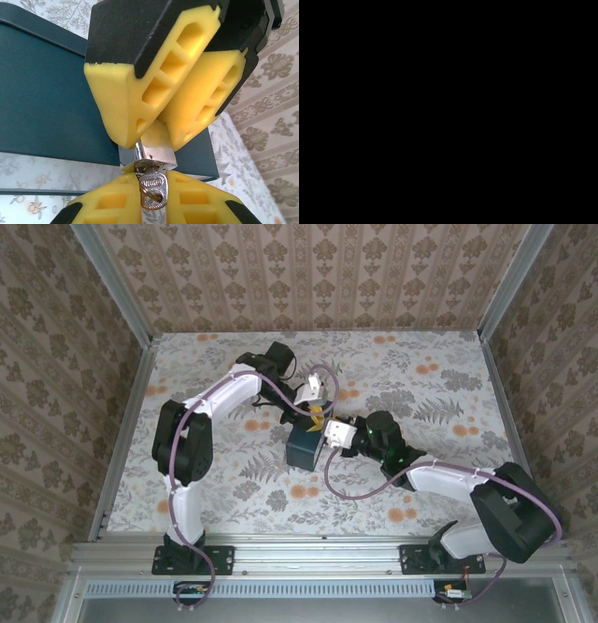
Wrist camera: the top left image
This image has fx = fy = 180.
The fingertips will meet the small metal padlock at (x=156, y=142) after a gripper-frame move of 2 mm right, 21 mm up and 4 mm forward.
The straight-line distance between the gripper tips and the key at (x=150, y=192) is 16 mm.
